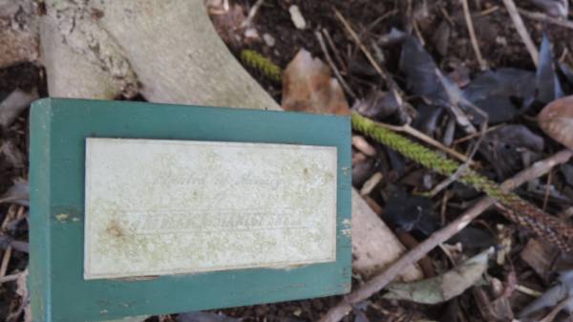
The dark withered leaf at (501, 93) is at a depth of 0.509 metres.
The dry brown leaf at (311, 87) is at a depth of 0.489 metres.
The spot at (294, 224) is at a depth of 0.398 metres.
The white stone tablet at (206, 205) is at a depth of 0.380 metres.
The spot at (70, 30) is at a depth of 0.430 metres.
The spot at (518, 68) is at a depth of 0.525 metres.
